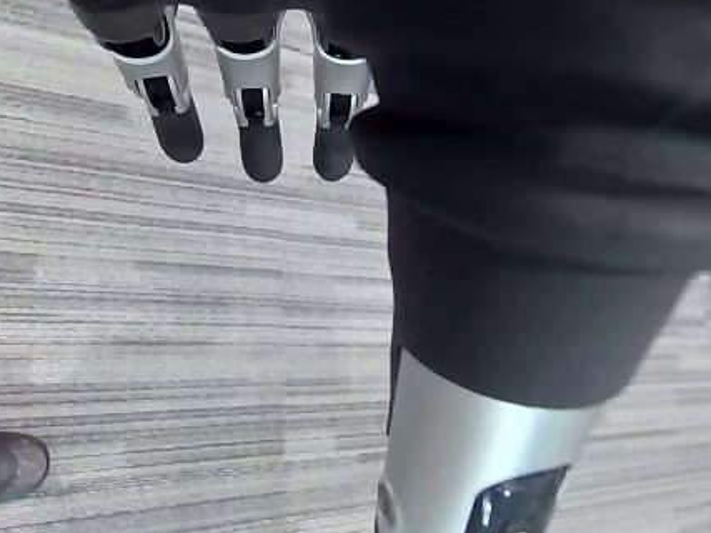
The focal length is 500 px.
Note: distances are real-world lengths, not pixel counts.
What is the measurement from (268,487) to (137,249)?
1.032ft

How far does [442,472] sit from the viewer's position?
0.083 m

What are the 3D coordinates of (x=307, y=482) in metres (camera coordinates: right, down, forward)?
(-0.059, 0.261, 0.625)

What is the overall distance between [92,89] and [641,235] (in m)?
0.620

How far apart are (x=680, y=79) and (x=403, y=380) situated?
0.057m

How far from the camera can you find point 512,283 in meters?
0.062

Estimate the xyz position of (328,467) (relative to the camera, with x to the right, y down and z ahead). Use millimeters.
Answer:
(-34, 248, 638)

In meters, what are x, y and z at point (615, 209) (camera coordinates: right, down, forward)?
(0.027, -0.006, 0.053)

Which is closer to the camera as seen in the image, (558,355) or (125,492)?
(558,355)

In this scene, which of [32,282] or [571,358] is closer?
[571,358]

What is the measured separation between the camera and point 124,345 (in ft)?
1.785

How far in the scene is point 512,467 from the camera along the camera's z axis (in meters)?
0.080

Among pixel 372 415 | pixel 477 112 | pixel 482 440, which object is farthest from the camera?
pixel 372 415

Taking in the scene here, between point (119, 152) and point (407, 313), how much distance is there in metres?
0.567

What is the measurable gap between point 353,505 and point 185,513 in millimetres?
205

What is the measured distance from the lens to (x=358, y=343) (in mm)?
669

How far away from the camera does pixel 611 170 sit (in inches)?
2.00

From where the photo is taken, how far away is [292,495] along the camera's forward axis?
61.5 cm

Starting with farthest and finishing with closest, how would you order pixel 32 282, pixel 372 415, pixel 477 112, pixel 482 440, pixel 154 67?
pixel 372 415, pixel 32 282, pixel 154 67, pixel 482 440, pixel 477 112

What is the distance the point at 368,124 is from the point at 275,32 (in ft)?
0.270

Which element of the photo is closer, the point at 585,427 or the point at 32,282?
the point at 585,427

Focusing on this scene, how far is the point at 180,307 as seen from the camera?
0.572 m

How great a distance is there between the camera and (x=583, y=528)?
2.739ft
